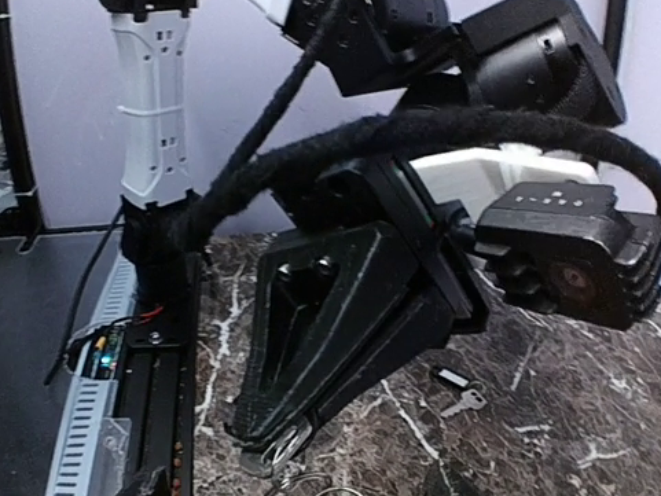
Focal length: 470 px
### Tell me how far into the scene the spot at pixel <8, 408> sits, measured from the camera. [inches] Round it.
15 inches

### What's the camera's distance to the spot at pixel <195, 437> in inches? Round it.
15 inches

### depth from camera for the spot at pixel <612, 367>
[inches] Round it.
19 inches

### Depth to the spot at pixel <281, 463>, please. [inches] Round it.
5 inches

